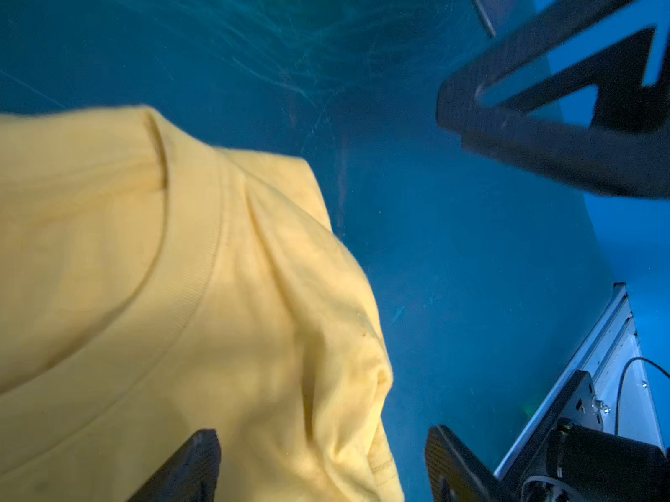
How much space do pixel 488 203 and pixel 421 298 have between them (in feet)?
0.395

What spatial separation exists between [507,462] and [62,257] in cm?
31.0

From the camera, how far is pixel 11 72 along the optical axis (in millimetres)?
97

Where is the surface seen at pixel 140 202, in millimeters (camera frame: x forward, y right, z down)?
(106, -75, -17)

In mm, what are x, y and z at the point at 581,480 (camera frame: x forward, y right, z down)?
(237, 206, 180)

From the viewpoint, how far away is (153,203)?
108 mm

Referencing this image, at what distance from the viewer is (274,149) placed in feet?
0.486

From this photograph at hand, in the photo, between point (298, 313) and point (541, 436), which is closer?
point (298, 313)

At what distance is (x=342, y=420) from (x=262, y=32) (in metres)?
0.191

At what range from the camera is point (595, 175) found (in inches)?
3.20

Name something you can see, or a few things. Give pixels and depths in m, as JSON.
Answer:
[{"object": "teal table", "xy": [470, 282], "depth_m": 0.229}, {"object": "yellow tee", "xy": [101, 305], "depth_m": 0.095}, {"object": "rail", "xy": [570, 370], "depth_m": 0.300}]

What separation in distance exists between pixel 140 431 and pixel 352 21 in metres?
0.236

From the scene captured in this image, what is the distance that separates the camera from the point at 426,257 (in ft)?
0.669

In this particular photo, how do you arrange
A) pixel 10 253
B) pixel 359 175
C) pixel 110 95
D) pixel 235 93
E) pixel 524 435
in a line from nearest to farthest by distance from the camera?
pixel 10 253 → pixel 110 95 → pixel 235 93 → pixel 359 175 → pixel 524 435

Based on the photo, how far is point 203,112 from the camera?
0.429ft

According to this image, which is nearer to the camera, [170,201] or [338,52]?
[170,201]

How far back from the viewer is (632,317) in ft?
1.329

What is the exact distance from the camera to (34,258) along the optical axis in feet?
0.287
